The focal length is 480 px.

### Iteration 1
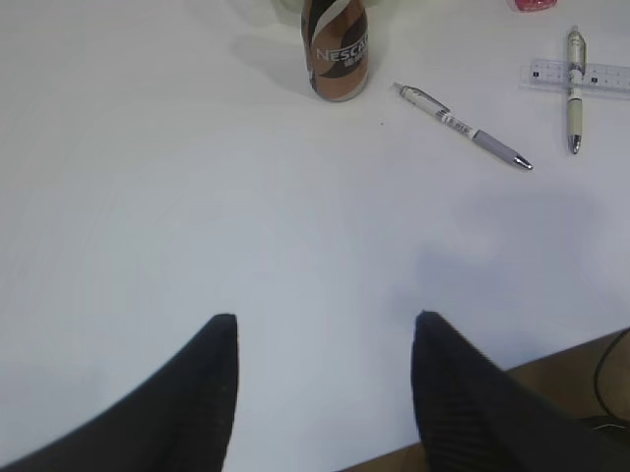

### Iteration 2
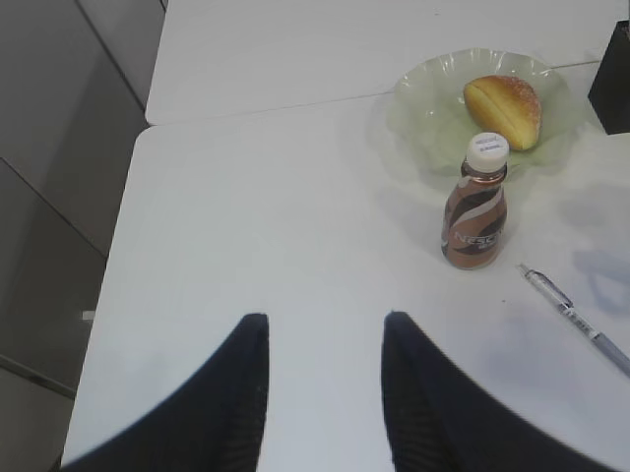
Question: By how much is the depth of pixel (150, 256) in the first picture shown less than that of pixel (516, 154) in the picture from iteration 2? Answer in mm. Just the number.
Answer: 159

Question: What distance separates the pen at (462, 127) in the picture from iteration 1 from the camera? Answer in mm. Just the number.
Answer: 429

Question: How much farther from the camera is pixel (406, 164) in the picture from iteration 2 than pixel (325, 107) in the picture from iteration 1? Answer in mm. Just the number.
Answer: 143

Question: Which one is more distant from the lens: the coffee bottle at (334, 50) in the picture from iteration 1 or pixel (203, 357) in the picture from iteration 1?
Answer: coffee bottle at (334, 50) in the picture from iteration 1

